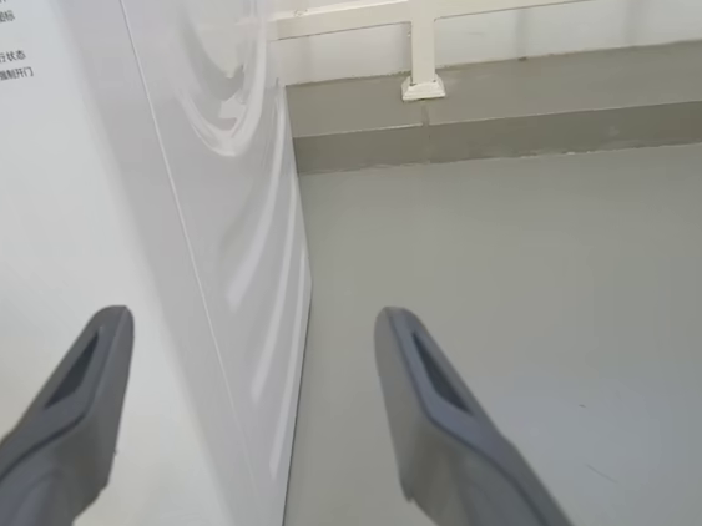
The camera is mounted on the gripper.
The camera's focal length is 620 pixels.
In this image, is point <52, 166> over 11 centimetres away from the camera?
yes
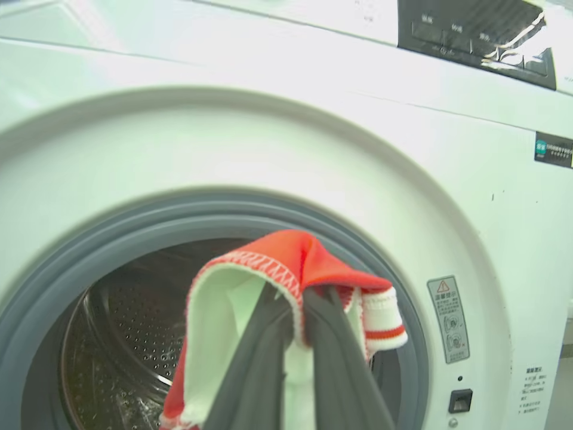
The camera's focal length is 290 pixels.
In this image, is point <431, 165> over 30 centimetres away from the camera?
no
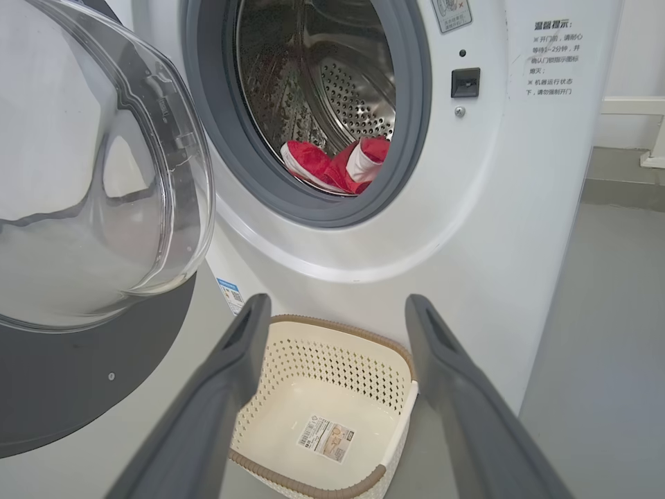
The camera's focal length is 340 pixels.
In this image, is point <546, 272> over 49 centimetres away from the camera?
no
